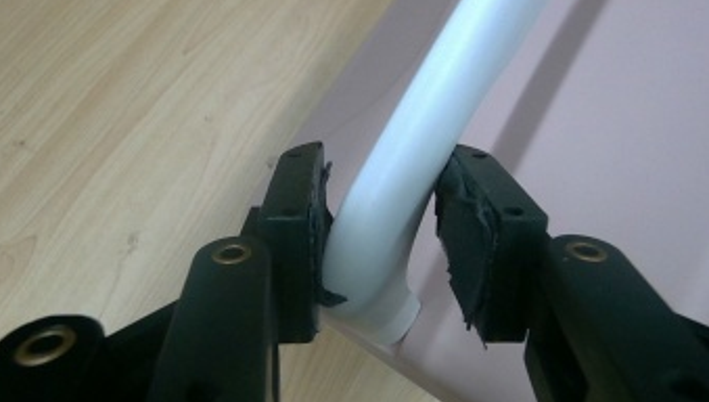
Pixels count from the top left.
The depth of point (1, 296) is 30.8 centimetres.
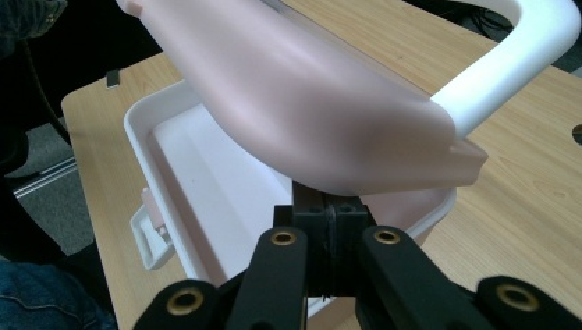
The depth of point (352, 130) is 7.5 centimetres.
